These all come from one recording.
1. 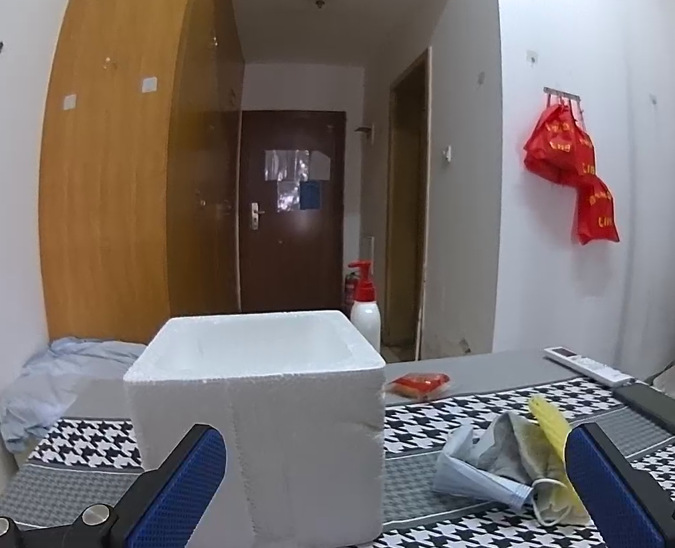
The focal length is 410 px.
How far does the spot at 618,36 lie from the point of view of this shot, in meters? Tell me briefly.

The spot at 618,36 sits about 1.5m away.

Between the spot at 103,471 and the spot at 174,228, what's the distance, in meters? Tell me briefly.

About 1.3m, straight-line.

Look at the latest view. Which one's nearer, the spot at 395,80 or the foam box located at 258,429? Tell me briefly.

the foam box located at 258,429

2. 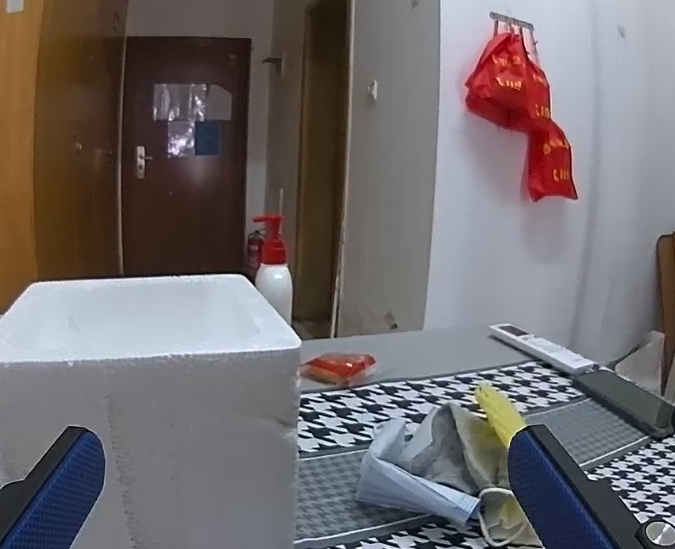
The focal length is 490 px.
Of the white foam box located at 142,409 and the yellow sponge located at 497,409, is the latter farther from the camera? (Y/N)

Y.

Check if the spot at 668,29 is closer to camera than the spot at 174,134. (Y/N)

Y.

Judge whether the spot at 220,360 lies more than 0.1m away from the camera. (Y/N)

Y.

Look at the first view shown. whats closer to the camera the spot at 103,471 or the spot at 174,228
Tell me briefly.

The spot at 103,471 is nearer.

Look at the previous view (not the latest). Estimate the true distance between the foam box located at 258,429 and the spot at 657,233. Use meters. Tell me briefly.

About 2.2m apart.

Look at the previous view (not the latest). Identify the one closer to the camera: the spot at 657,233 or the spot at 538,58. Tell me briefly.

It's the spot at 538,58.

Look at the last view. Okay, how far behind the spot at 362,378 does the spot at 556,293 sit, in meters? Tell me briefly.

That's about 1.3m.

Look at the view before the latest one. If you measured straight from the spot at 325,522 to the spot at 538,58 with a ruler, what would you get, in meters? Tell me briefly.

I'd say 1.8m.

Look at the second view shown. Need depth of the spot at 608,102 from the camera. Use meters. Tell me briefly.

Somewhere near 1.8m.

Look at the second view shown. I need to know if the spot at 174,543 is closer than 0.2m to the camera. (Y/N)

N.

